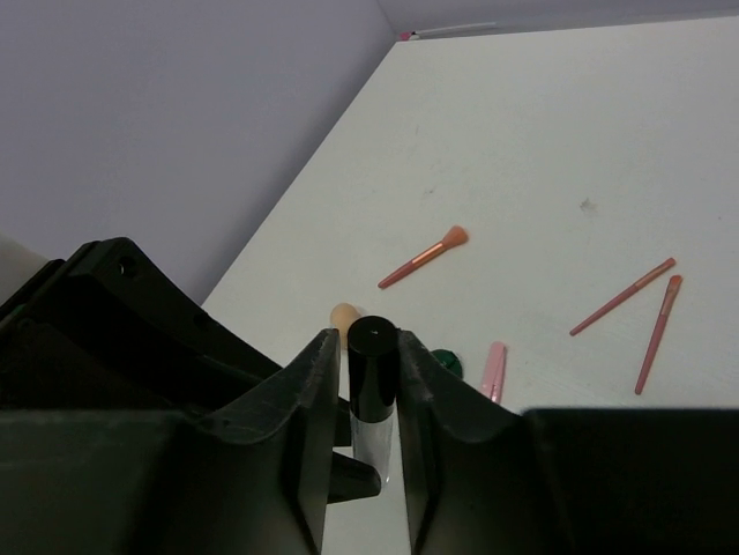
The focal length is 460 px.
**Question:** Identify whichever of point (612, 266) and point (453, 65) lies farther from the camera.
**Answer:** point (453, 65)

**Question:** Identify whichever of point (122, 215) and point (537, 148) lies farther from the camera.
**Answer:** point (122, 215)

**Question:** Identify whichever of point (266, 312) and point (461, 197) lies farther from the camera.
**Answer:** point (266, 312)

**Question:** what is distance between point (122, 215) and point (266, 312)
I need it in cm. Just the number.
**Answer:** 25.2

